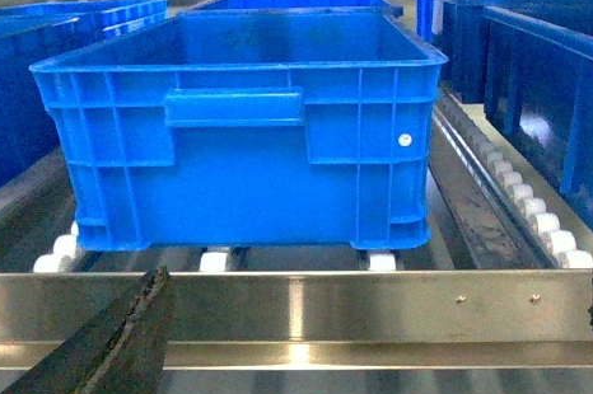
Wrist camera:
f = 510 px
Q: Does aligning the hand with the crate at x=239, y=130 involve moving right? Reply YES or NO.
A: NO
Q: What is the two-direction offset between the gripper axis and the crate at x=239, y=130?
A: left 7.3 cm, down 8.0 cm
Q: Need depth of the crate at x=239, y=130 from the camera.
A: around 39.0 cm
